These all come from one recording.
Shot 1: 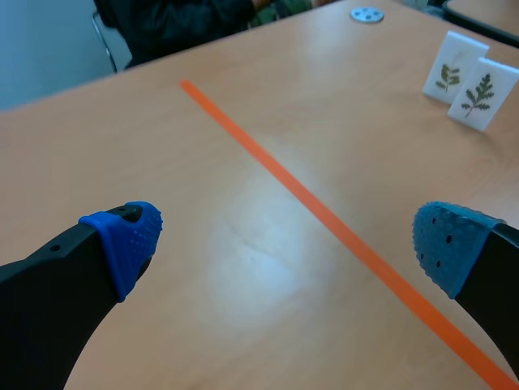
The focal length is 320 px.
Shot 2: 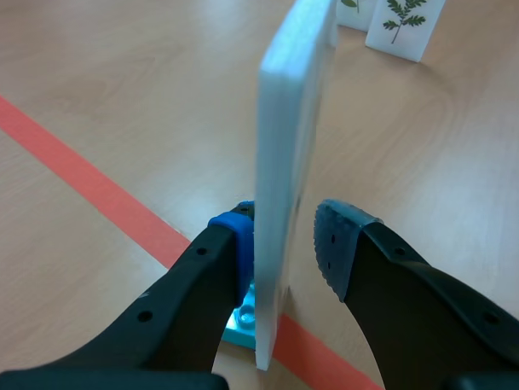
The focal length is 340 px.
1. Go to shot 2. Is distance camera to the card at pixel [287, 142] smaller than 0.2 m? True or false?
True
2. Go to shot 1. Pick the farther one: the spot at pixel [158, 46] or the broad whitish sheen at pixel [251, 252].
The spot at pixel [158, 46] is the more distant one.
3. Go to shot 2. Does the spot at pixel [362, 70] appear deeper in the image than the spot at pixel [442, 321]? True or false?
True
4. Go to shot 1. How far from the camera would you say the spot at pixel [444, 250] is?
Somewhere near 0.094 m.
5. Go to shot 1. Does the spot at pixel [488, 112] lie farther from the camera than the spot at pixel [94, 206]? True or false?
True
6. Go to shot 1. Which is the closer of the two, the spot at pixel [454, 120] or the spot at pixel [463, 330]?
That's the spot at pixel [463, 330].
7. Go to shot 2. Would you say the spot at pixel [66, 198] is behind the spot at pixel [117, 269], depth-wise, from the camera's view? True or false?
True
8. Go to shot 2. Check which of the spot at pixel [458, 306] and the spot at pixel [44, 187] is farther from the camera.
The spot at pixel [44, 187] sits farther back.
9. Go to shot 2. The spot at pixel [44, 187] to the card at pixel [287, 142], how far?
About 0.191 m apart.
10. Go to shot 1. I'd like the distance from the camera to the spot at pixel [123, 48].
0.962 m.
